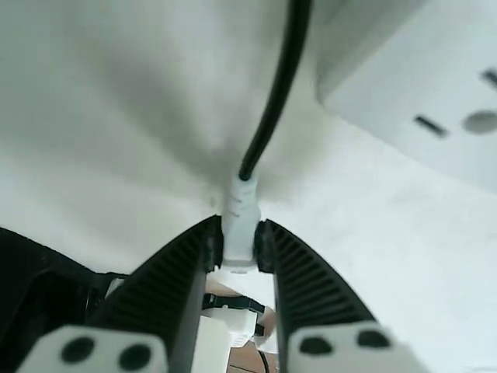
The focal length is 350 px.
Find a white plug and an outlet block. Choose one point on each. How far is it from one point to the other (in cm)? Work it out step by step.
White plug: pixel (238, 212), depth ≈ 11.9 cm
Outlet block: pixel (419, 93), depth ≈ 5.7 cm
Difference in the image plane ≈ 4.0 cm
Depth difference = 11.9 - 5.7 = 6.2 cm
Straight-line distance = sqrt(difference in the image plane^2 + depth difference^2) = sqrt(4.0^2 + 6.2^2) = 7.4 cm
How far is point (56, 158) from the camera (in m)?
0.125
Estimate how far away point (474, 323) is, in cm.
19.0
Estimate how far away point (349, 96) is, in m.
0.060
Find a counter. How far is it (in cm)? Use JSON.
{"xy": [93, 93], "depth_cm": 9.6}
